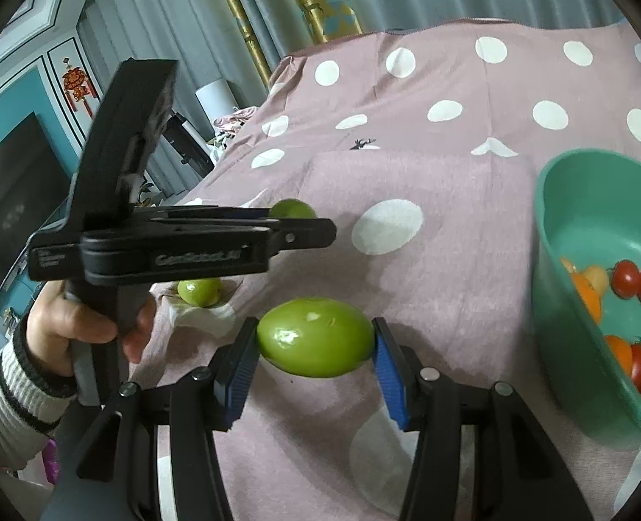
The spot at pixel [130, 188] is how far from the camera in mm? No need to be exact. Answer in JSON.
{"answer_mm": 91}
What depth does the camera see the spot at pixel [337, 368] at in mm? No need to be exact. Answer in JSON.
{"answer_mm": 96}
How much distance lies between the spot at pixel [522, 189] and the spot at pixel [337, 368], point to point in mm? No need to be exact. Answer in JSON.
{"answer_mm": 201}
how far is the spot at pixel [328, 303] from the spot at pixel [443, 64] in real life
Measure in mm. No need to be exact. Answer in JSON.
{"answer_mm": 537}
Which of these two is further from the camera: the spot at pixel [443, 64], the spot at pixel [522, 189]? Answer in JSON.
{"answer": "spot at pixel [443, 64]"}
